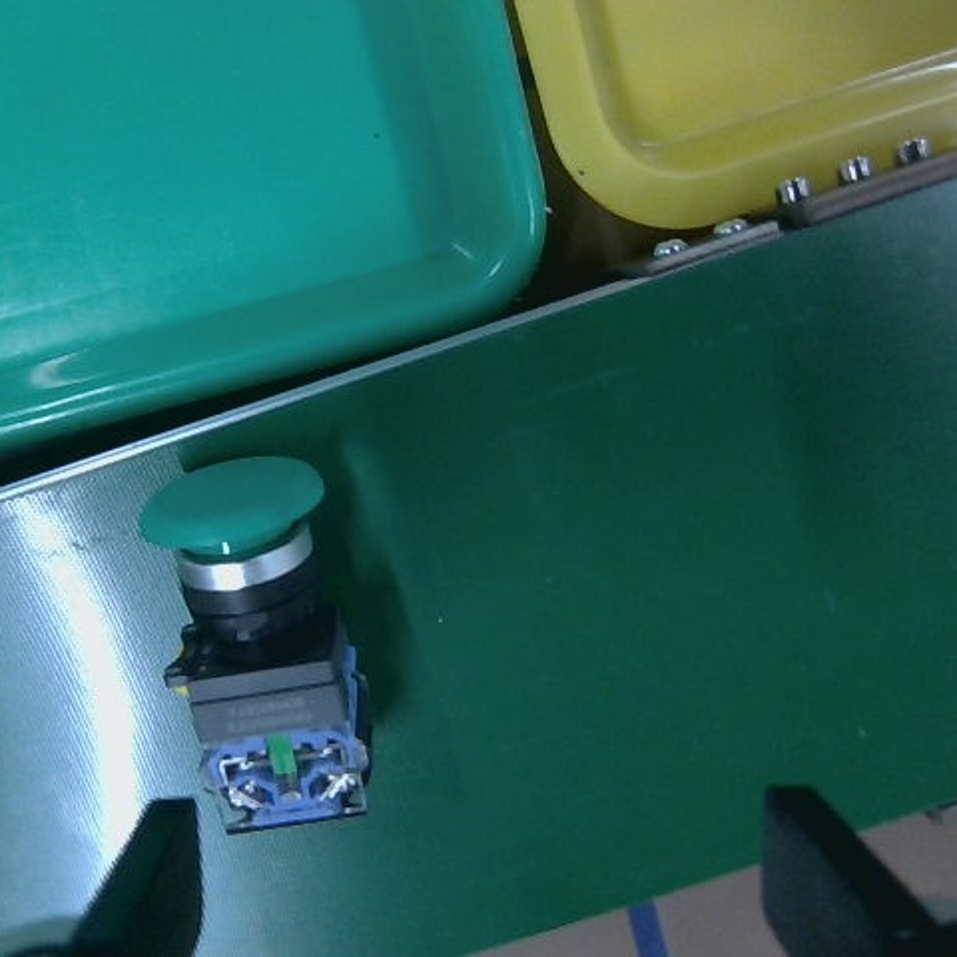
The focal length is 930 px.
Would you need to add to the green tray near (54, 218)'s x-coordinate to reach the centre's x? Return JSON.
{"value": "yes"}
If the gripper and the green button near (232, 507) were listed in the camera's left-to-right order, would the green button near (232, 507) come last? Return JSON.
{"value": "no"}
